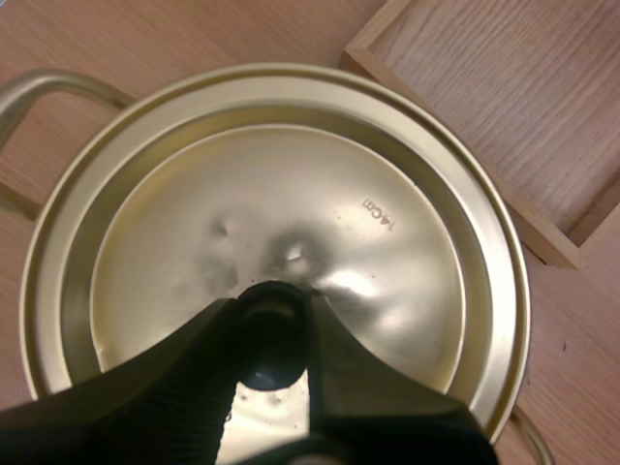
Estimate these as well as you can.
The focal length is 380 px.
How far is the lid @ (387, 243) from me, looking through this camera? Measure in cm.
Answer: ~14.2cm
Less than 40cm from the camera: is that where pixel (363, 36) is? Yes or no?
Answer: yes
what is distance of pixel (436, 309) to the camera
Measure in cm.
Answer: ~14.2cm
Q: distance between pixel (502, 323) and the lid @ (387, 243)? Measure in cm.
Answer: ~4.9cm
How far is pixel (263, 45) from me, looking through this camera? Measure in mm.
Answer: ~195mm
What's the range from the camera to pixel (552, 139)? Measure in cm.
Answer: ~20.0cm
